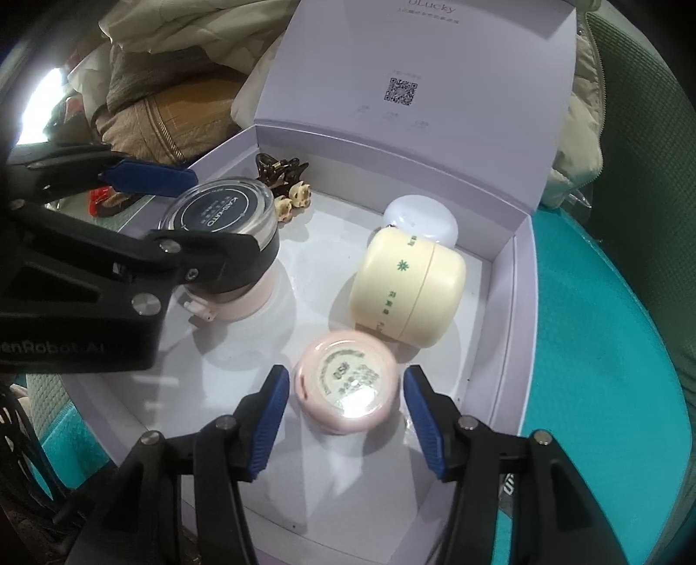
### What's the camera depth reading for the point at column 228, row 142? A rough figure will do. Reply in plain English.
I'd estimate 6 in.

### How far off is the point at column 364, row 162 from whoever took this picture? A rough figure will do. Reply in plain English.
The point at column 364, row 162 sits about 7 in away.

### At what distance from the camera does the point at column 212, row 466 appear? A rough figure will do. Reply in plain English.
I'd estimate 2 in.

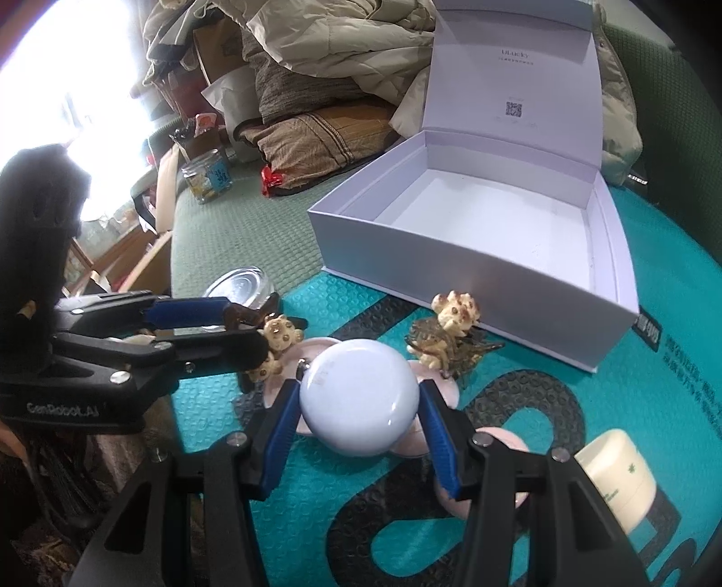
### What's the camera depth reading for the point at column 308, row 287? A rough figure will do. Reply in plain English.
I'd estimate 9 in.

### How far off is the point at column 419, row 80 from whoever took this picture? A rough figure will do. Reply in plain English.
The point at column 419, row 80 sits about 11 in away.

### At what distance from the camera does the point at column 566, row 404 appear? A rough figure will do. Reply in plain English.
I'd estimate 5 in.

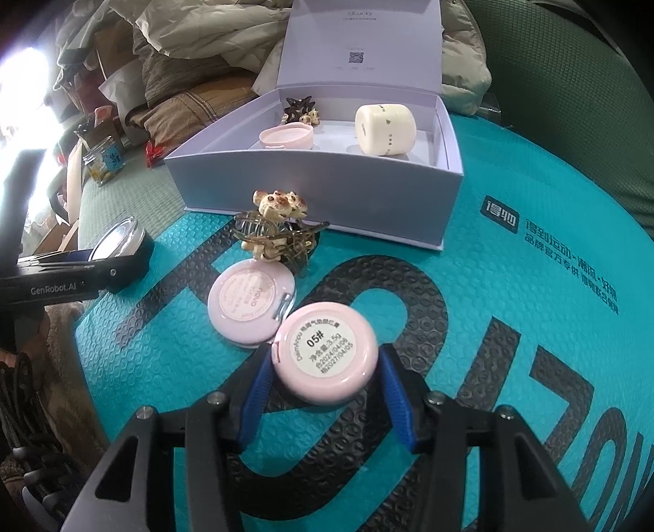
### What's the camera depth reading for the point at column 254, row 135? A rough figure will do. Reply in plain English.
I'd estimate 11 in.

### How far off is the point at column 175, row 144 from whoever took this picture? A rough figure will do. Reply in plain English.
The point at column 175, row 144 sits about 13 in away.

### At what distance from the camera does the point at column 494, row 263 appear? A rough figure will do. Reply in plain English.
I'd estimate 6 in.

